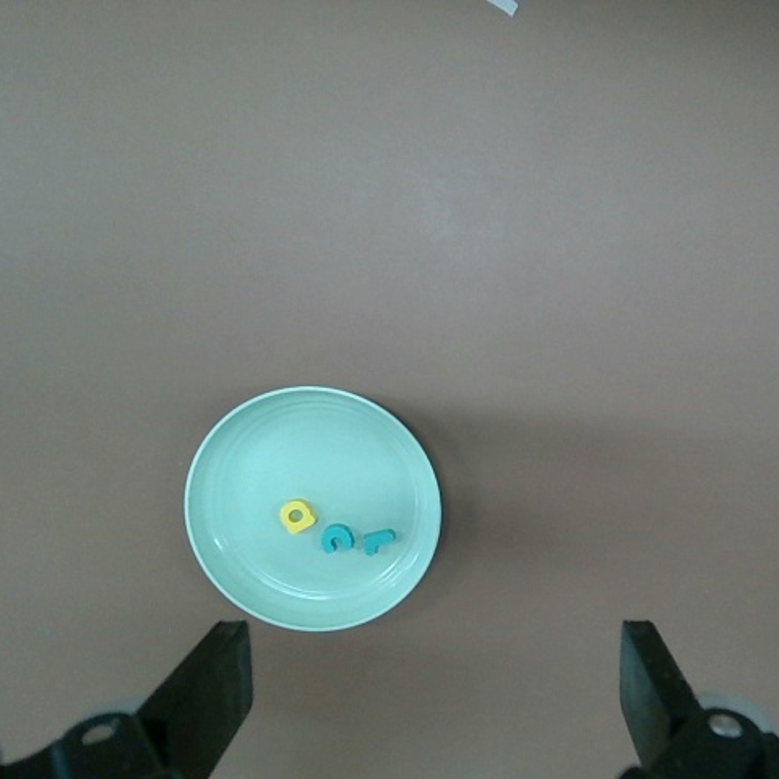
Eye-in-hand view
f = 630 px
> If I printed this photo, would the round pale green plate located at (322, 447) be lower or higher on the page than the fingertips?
higher
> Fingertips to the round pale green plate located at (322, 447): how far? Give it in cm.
35.6 cm
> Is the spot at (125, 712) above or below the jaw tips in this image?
below
